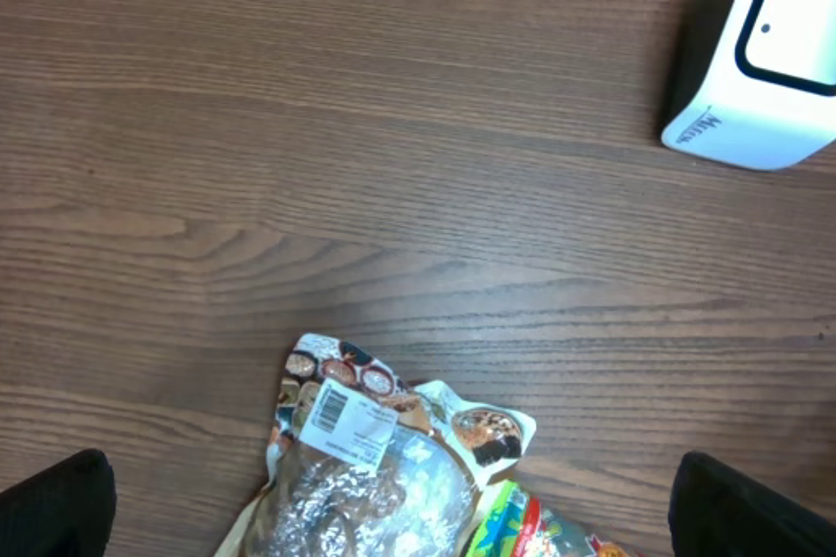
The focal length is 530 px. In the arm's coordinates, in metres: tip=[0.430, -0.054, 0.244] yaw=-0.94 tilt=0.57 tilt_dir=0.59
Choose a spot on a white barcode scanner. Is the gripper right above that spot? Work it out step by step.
White barcode scanner: pixel (776, 74)
Where the gripper would land: (371, 393)
Offset right in the image ≈ 0.226 m
Offset up in the image ≈ 0.184 m
Image right, in the arm's axes = (cos(yaw), sin(yaw)) = (cos(-0.94), sin(-0.94)) = (0.590, -0.808)
Image up, in the arm's axes = (-sin(yaw), cos(yaw)) = (0.808, 0.590)
Move = offset right × image right + offset up × image up = 0.226 × (0.590, -0.808) + 0.184 × (0.808, 0.590) = (0.282, -0.074) m
New position = tip + move = (0.430, -0.054) + (0.282, -0.074) = (0.712, -0.128) m
Length of the move = √(0.282² + (-0.074)²) = 0.292 m
Lined up (within 0.02 m)? 0.292 ≥ 0.02, so no
